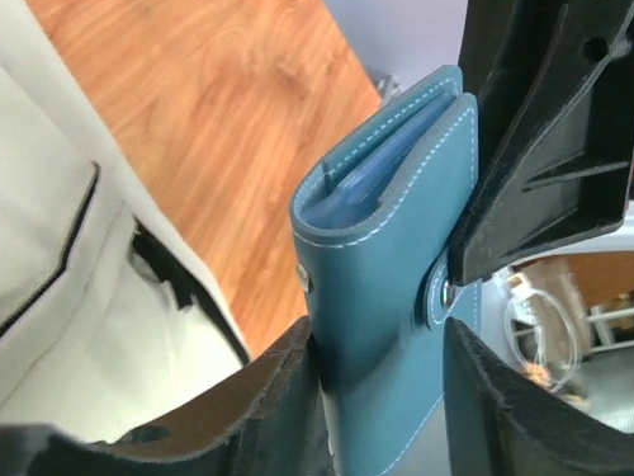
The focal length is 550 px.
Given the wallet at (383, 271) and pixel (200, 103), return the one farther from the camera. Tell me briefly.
Pixel (200, 103) is further away.

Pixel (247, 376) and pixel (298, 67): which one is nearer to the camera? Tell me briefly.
Pixel (247, 376), by the look of it.

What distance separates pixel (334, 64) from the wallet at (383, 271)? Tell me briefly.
Roughly 0.515 m in a straight line.

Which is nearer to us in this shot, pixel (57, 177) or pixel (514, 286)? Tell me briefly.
Pixel (57, 177) is closer.

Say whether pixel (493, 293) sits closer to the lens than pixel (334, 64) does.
No.

